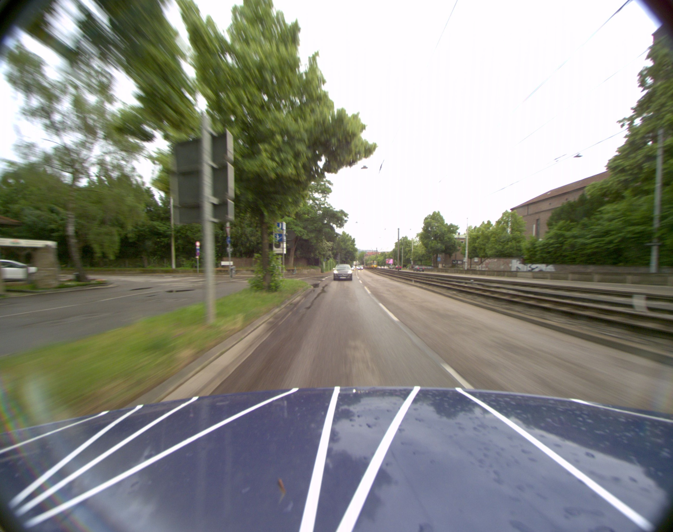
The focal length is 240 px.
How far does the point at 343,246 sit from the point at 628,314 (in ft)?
239

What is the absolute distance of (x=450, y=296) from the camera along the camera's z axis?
36.9ft

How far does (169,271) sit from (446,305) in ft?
99.8

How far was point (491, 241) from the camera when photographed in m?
48.3

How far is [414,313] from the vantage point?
8377 mm

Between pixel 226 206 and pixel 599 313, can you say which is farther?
pixel 599 313

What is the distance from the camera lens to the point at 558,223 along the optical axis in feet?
82.3

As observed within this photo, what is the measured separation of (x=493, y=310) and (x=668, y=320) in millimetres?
3858

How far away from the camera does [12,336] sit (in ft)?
17.4

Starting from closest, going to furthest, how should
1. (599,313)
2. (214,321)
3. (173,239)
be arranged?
(214,321), (599,313), (173,239)

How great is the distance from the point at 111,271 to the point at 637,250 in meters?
50.8

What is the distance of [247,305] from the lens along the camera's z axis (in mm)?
8062

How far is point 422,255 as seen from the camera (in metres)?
73.8

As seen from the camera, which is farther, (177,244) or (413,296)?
(177,244)

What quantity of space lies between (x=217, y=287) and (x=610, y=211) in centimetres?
3183

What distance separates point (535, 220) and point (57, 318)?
80.8 m

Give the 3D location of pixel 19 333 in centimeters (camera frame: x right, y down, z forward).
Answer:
(-756, 153, 560)

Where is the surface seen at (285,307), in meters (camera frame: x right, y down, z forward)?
(-1.86, 1.40, 8.48)

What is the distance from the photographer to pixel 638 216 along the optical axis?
17.3 m

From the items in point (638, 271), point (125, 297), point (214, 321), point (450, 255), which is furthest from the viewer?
point (450, 255)

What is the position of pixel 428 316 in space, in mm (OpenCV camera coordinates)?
(3012, 1578, 7818)

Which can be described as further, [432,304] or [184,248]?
[184,248]

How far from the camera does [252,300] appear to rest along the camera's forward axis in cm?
860
